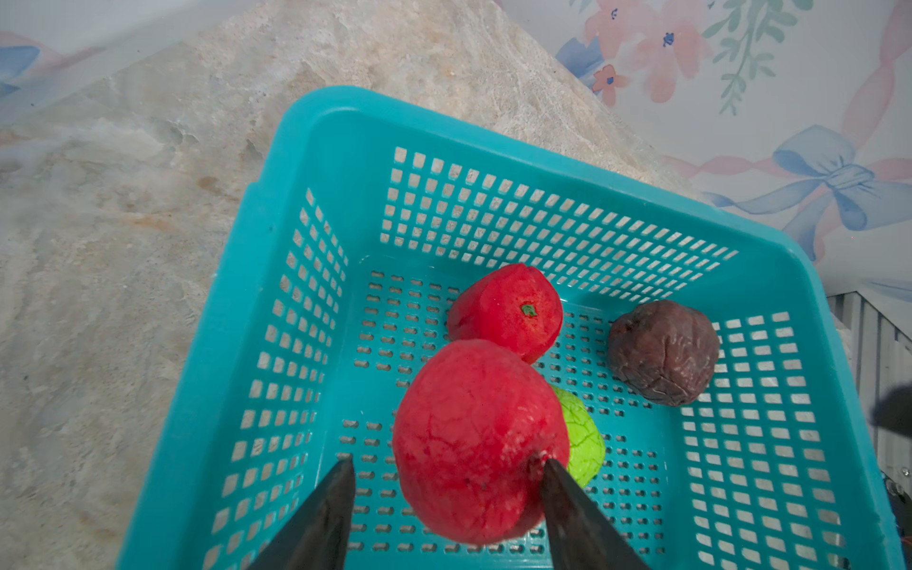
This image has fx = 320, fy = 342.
Down or up: in the picture, where is the red apple at (x=479, y=439) compared with the teal basket at (x=441, y=123)?
A. down B. up
A
Okay, so there's the red apple at (x=479, y=439). Is the teal basket at (x=441, y=123) closer to the camera than that, or farther?
A. farther B. closer
A
